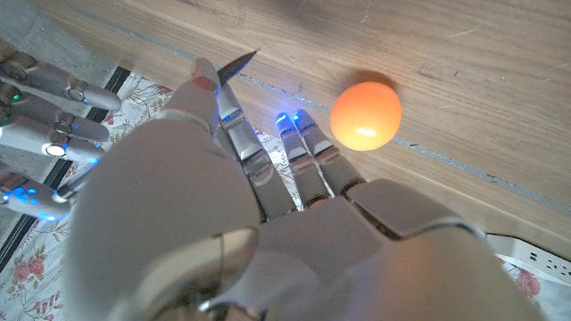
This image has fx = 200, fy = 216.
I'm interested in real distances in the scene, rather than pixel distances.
- spatial distance the point at x=431, y=45 to the point at x=456, y=143: 6.2 inches.
- the point at x=401, y=145 distance from viewpoint: 13.1 inches.
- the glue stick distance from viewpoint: Glue stick not found.
- can see the orange ball: 1.
